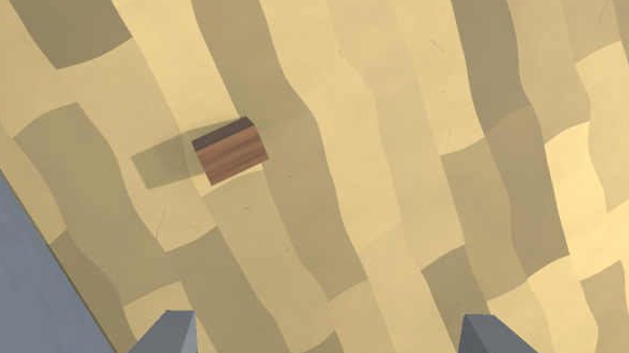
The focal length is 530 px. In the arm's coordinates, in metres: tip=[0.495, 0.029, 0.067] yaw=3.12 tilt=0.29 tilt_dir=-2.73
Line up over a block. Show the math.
Block: pixel (229, 150)
Going straight down, the gripper lands at: (224, 154)
Gap right in the picture ≈ 0.003 m
Gap up in the picture ≈ 0.002 m
Picture right, in the arm's axes = (cos(yaw), sin(yaw)) = (cos(3.12), sin(3.12)) = (-1.000, 0.022)
Picture up, in the arm's axes = (-sin(yaw), cos(yaw)) = (-0.022, -1.000)
Move = gap right × picture right + gap up × picture up = 0.003 × (-1.000, 0.022) + 0.002 × (-0.022, -1.000) = (-0.003, -0.002) m
Goal = tip + move = (0.495, 0.029) + (-0.003, -0.002) = (0.492, 0.027) m
Distance to move = √((-0.003)² + (-0.002)²) = 0.004 m
Lined up before the move (within 0.02 m)? 0.004 < 0.02, so yes
